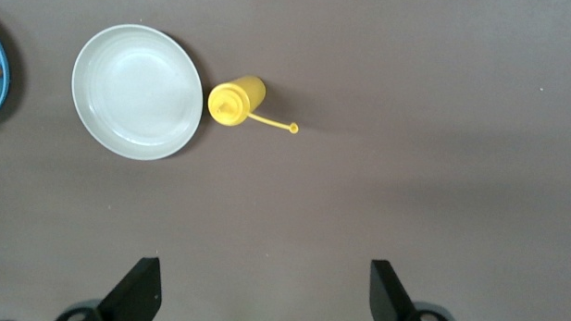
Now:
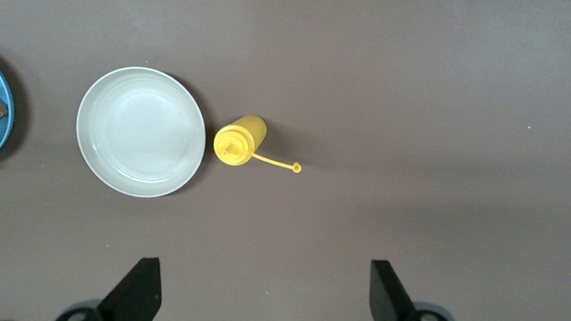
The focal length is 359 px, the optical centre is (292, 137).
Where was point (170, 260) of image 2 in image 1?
[172, 223]
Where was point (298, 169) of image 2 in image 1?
[295, 130]
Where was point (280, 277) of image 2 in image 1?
[280, 240]
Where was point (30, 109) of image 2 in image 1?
[25, 70]
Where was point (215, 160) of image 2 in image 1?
[212, 121]
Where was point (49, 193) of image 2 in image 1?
[49, 155]
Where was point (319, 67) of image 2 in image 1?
[320, 24]
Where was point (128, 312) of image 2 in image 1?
on the gripper
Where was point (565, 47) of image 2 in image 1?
out of view
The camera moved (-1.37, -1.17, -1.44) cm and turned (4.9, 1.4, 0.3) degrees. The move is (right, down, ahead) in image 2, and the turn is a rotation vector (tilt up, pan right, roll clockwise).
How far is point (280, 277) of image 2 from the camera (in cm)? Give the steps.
Match in image 1: (280, 240)
Lens distortion: small
With the camera's turn undone = (280, 240) rotated by (-4.9, -1.4, -0.3) degrees = (271, 274)
Parallax in x = 271 − 280 = -9 px, too small to triangulate
Depth by eye ≈ 58.9 cm
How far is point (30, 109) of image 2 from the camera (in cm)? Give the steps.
Match in image 1: (25, 70)
Lens distortion: small
With the camera's turn undone = (25, 70) rotated by (-4.9, -1.4, -0.3) degrees = (14, 102)
Parallax in x = 14 − 30 = -16 px
Pixels from centre = 14 − 292 = -278 px
Depth = (focal length × move right − pixels from centre × move ahead) / parallax = (359 × (-1.37) − (-278) × (-1.44)) / (-16) = (-491.83 − 400.32) / (-16) = -892.15 / (-16) = 55.8 cm
